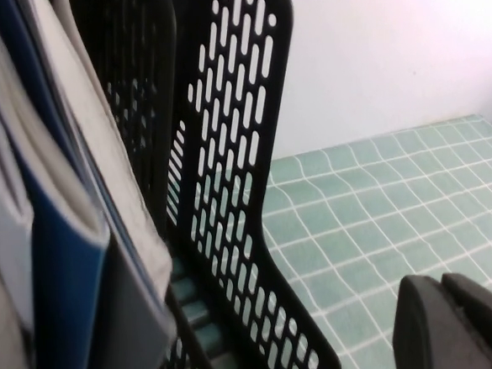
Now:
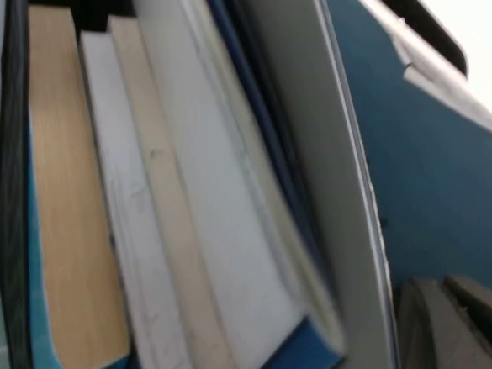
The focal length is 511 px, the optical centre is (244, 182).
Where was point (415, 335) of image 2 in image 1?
on the gripper
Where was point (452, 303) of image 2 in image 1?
on the gripper
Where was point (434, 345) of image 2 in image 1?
on the gripper
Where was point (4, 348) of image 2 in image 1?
out of view
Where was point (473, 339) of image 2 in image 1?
on the gripper
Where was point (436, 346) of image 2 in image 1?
on the gripper
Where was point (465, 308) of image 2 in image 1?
on the gripper
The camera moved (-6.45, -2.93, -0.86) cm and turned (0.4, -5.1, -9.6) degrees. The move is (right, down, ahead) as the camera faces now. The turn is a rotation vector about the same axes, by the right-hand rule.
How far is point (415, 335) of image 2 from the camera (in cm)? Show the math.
Same point in image 1: it moves with the camera, so can't triangulate
Estimated depth ≈ 10.1 cm
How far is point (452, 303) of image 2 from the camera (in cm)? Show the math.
Same point in image 1: it moves with the camera, so can't triangulate
Estimated depth ≈ 9.8 cm
